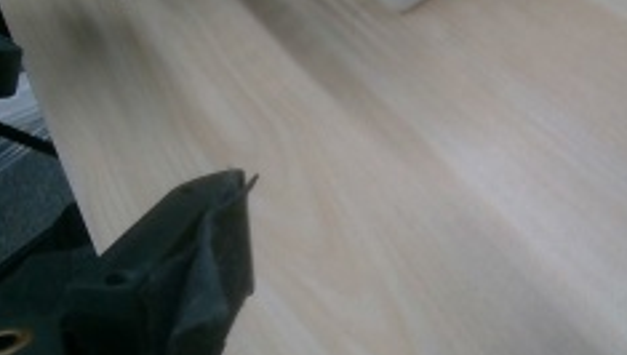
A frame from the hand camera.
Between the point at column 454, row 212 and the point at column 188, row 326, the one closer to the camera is the point at column 188, row 326.
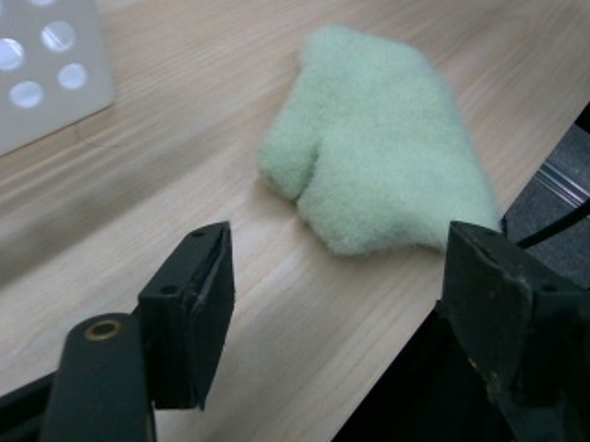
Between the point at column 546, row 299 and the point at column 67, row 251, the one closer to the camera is the point at column 546, row 299.
